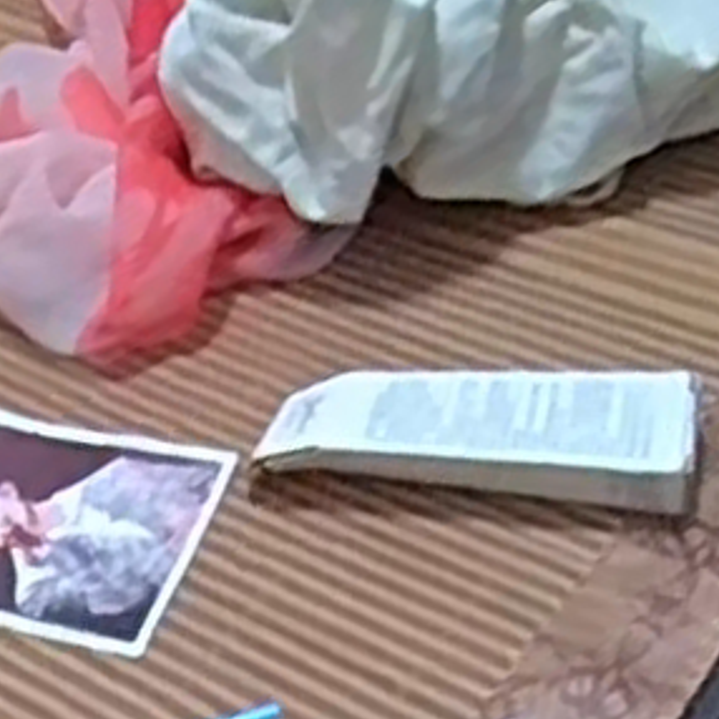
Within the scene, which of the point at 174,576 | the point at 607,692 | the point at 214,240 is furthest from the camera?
the point at 214,240

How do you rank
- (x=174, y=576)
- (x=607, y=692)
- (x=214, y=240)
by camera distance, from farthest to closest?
(x=214, y=240) > (x=174, y=576) > (x=607, y=692)

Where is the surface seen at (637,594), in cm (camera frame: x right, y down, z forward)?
(7.3, 6.2, 46.8)

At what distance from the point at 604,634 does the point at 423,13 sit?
0.195 m

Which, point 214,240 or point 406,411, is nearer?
point 406,411

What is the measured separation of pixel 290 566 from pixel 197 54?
171 mm

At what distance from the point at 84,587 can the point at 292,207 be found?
14.4 cm

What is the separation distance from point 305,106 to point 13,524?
156mm

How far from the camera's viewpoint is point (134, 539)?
0.507 metres

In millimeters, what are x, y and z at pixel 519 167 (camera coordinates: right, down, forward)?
(52, -63, 583)

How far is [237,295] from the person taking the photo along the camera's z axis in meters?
0.585

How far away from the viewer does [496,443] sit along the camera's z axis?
1.596 feet

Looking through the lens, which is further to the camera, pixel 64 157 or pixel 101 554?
pixel 64 157

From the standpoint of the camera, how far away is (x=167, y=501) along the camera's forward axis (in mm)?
517

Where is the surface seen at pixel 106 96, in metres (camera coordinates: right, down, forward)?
(-0.088, -0.091, 0.614)

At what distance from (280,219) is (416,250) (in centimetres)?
5.2

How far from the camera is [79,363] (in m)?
0.570

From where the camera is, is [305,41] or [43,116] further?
[43,116]

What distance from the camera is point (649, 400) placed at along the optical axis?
1.596ft

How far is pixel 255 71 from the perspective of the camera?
562mm

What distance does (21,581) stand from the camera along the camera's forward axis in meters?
0.500

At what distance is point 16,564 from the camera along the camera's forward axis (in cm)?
50.5

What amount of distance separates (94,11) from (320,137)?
0.452 ft
